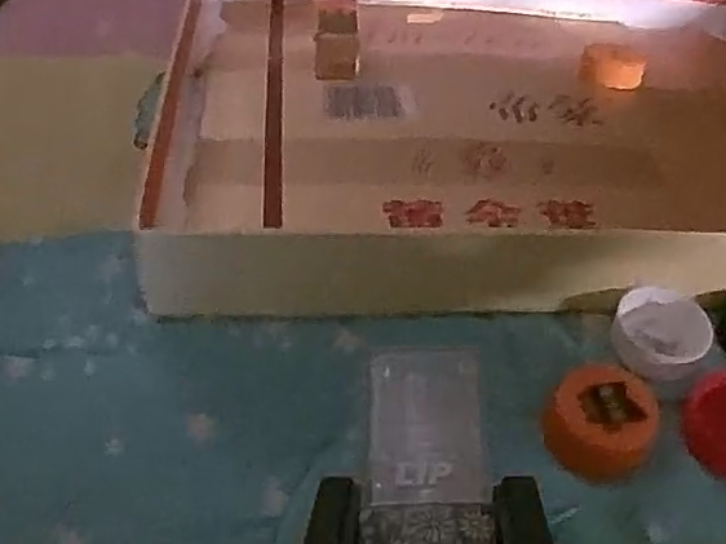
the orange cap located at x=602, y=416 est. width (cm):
3.0
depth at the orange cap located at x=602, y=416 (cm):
20.4
